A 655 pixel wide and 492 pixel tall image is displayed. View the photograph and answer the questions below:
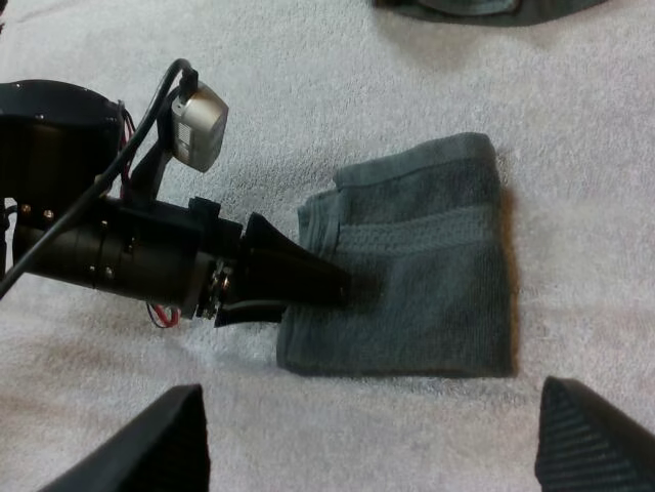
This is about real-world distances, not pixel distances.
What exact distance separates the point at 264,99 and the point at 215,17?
0.099 meters

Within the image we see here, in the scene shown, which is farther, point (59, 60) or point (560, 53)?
point (59, 60)

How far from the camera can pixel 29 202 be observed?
0.930 ft

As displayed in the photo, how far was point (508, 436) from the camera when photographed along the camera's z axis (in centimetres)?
33.2

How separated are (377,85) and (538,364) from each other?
8.52 inches

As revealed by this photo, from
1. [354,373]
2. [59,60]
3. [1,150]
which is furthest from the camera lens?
[59,60]

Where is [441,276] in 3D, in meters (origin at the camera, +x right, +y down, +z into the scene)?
(0.061, 0.012, 0.356)

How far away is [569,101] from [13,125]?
297 millimetres

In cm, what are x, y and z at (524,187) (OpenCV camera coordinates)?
(11.1, -4.0, 36.7)

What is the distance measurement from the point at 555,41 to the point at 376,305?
197 millimetres

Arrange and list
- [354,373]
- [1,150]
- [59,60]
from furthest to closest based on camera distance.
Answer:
1. [59,60]
2. [354,373]
3. [1,150]

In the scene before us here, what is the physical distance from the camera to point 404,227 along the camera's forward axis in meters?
0.380

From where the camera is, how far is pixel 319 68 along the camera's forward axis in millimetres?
457

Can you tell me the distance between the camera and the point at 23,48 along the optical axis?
61.8 centimetres

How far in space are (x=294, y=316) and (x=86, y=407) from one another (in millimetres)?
185

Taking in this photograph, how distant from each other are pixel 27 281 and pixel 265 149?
0.243 metres

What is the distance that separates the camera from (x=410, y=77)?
0.423 meters

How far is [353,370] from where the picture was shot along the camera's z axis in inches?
14.66

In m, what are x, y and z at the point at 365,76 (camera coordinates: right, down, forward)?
(0.022, -0.126, 0.439)

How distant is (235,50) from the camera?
494mm

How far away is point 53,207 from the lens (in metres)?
0.286

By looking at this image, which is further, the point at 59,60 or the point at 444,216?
the point at 59,60
